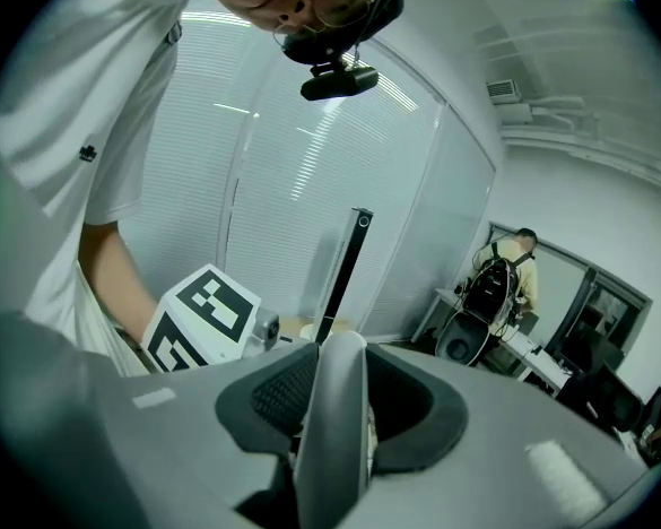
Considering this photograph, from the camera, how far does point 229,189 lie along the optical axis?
770 mm

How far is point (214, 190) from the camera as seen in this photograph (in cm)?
74.4

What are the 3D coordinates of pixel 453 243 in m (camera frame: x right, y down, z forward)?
(1.318, -0.222, 1.573)

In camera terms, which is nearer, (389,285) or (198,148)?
(198,148)

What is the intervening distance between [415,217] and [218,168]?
1352 millimetres

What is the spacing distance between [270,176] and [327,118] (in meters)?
0.45

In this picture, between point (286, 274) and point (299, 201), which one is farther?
point (286, 274)

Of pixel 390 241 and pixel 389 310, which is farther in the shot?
pixel 389 310

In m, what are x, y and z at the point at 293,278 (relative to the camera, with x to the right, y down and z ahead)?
(-0.245, 0.093, 1.114)

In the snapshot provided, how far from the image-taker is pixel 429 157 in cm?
106.1

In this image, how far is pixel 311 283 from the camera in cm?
117.7

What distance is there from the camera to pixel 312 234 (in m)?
1.03

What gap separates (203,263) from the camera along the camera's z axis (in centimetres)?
86.5

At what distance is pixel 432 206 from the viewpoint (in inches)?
49.57

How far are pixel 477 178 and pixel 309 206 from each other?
5.891ft

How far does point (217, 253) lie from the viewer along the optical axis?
879mm

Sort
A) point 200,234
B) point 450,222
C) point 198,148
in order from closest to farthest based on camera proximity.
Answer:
point 198,148, point 200,234, point 450,222

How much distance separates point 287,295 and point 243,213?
599 mm

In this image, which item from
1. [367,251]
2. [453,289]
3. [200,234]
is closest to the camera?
[200,234]

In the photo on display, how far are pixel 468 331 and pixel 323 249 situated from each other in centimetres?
124.1

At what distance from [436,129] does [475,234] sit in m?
1.36

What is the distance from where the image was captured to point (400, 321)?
5.874 feet

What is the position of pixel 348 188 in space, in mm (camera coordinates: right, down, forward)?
(107, -464, 981)
